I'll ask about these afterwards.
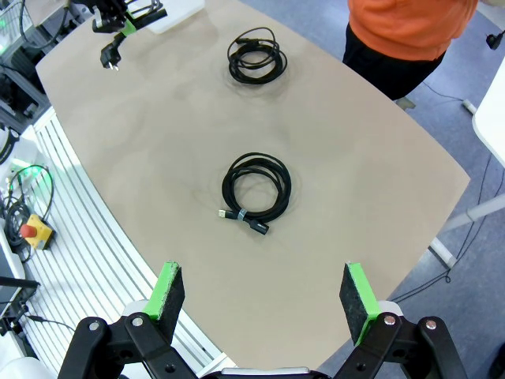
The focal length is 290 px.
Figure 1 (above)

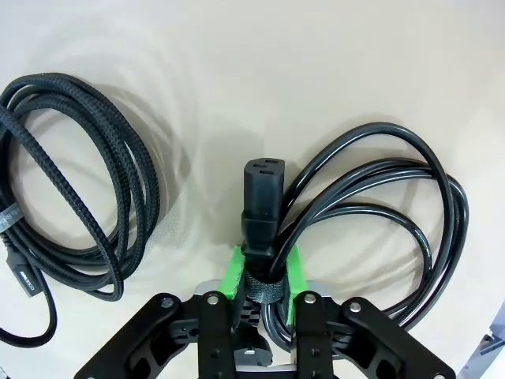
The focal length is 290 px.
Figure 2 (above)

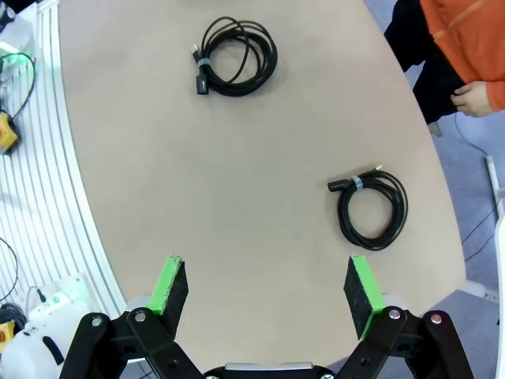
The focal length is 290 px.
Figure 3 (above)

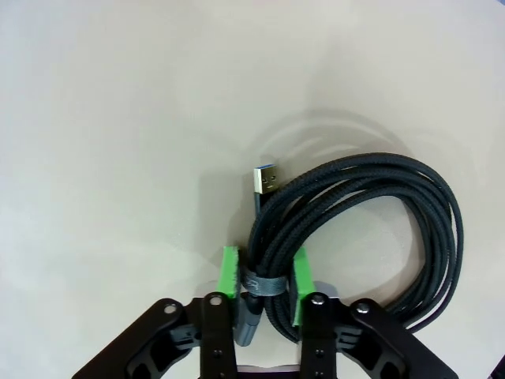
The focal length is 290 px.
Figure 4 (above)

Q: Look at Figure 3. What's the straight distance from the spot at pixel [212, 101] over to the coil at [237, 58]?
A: 8.9 centimetres or so.
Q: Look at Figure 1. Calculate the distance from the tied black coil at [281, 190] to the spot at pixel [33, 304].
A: 80.5 centimetres or so.
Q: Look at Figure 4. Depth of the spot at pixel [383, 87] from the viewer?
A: It's roughly 13.3 centimetres from the lens.
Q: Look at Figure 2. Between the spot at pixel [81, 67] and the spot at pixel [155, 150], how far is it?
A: They're about 6.2 centimetres apart.
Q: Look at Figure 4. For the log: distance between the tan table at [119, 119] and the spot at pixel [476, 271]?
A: Straight line: 25.7 centimetres.
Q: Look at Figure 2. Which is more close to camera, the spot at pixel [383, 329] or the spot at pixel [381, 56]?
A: the spot at pixel [383, 329]
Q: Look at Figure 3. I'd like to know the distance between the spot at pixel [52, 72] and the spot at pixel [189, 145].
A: Around 49.9 centimetres, point to point.
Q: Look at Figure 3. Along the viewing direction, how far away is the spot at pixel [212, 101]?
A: 43.7 centimetres or so.
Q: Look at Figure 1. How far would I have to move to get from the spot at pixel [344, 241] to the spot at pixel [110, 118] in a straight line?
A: Looks like 58.2 centimetres.
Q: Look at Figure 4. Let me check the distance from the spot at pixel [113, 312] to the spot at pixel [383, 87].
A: Looks like 22.6 centimetres.
